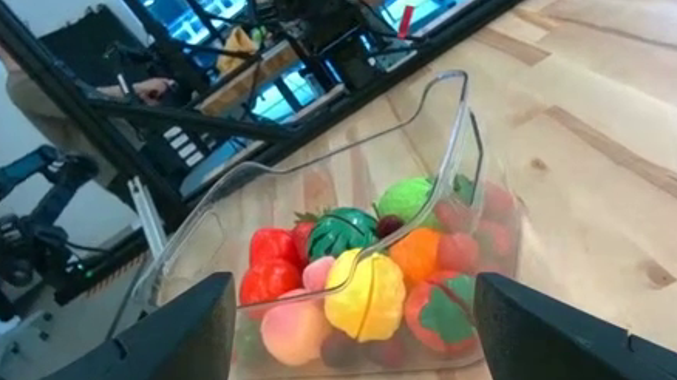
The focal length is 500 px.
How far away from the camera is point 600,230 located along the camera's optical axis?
0.30m

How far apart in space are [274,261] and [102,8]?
11.593ft

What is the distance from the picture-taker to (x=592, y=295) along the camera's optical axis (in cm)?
27.0

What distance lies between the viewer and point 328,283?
30.7cm

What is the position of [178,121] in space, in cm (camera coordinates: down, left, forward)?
(-10.0, 23.4, 73.2)

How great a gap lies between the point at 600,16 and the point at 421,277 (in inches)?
15.47

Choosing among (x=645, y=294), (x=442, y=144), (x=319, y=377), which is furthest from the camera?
(x=442, y=144)

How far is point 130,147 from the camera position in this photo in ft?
2.52

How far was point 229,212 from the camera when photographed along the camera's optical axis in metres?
0.71

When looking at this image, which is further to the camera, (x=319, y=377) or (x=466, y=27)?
(x=466, y=27)

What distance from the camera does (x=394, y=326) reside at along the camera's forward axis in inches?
11.34

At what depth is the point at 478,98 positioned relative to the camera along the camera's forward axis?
21.32 inches

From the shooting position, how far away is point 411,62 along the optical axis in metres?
0.72

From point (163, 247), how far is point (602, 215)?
22.46 inches

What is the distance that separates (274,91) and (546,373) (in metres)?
1.64

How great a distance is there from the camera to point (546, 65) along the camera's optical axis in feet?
1.68

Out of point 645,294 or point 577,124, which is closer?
point 645,294

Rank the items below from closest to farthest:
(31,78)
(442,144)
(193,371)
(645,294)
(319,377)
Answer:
(193,371), (645,294), (319,377), (442,144), (31,78)

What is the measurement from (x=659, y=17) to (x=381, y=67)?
357mm

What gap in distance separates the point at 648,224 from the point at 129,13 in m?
3.68

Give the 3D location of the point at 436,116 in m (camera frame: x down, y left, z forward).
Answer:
(-0.081, -0.108, 0.565)

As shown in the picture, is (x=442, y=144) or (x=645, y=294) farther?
(x=442, y=144)

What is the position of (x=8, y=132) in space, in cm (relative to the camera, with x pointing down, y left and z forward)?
(-36.8, 209.6, 312.9)
